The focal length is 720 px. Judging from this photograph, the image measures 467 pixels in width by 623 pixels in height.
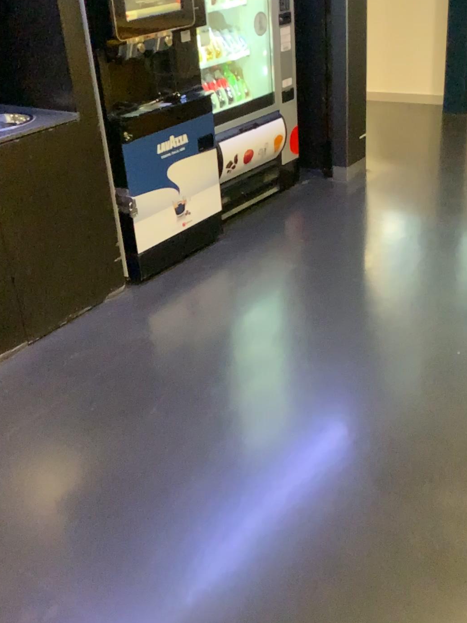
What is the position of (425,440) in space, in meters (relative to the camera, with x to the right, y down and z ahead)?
(0.58, 0.39, 2.22)

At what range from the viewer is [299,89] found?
419cm

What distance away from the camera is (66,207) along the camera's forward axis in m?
2.92

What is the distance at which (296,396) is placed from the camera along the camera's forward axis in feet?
8.10

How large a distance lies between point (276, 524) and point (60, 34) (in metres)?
1.97

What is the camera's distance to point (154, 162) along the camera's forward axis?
3256mm

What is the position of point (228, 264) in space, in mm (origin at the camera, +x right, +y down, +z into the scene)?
(-22, -227, 3450)

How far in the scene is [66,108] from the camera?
2816 mm

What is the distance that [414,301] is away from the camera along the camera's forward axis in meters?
2.99

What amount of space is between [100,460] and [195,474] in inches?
12.2

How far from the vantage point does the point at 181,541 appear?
6.35 feet

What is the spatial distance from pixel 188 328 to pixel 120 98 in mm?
1052

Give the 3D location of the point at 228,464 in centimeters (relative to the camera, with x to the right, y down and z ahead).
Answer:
(-1, 46, 219)

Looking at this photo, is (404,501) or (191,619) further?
(404,501)

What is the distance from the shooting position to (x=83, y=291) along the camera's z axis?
122 inches

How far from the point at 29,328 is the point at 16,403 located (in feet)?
1.45

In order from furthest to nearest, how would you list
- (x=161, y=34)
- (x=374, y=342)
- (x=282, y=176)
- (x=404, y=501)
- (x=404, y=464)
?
(x=282, y=176), (x=161, y=34), (x=374, y=342), (x=404, y=464), (x=404, y=501)

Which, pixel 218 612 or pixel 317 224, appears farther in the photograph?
pixel 317 224

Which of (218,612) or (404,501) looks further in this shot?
(404,501)

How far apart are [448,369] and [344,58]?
90.8 inches

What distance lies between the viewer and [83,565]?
189 cm

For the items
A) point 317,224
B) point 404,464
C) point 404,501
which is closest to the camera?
point 404,501

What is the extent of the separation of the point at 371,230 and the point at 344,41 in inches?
47.5
